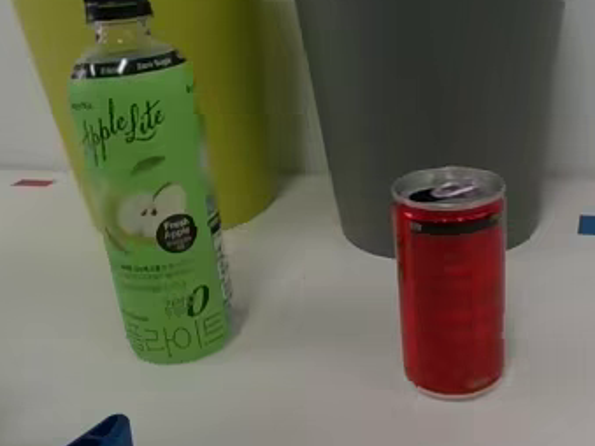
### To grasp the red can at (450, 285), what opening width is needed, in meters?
about 0.050 m

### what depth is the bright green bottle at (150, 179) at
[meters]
about 0.346 m

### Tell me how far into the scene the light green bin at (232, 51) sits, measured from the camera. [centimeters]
about 52.5 cm

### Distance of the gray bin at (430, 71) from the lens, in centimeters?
about 42.7 cm

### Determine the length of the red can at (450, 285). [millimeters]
about 113 mm

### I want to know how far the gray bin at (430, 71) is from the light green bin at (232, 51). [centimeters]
about 17.9 cm

